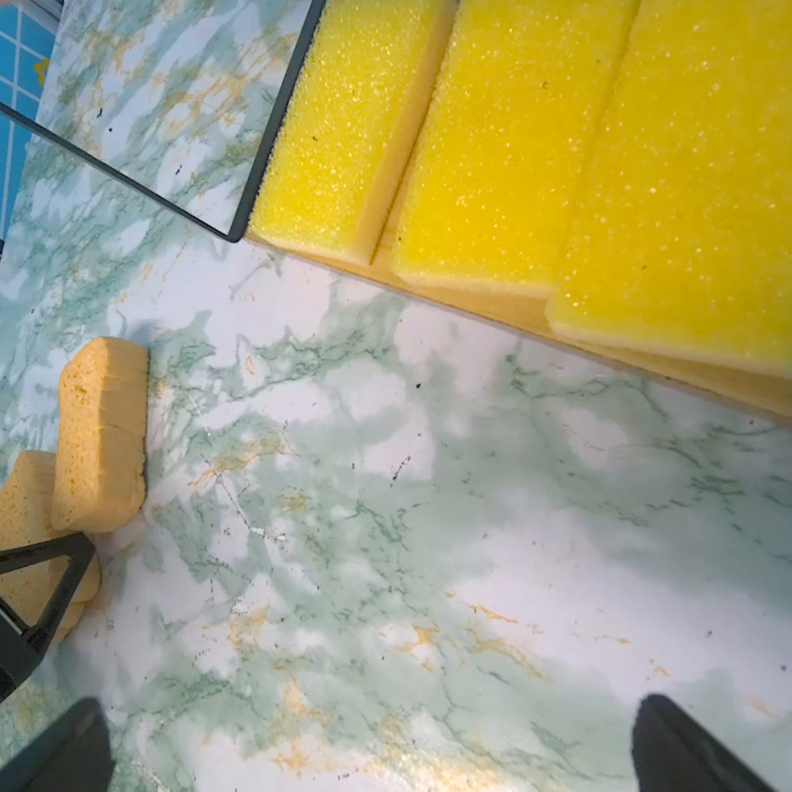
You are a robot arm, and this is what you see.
<question>Where does the tan sponge at (104, 385) sit laterally compared with the fingertips?</question>
<answer>16.2 cm left, approximately.</answer>
<question>Where does the yellow sponge at (740, 121) sit laterally compared with the fingertips?</question>
<answer>10.4 cm right, approximately.</answer>
<question>What advance is still needed to bring the fingertips level with the yellow sponge at (740, 121)?</question>
<answer>About 10.4 cm.</answer>
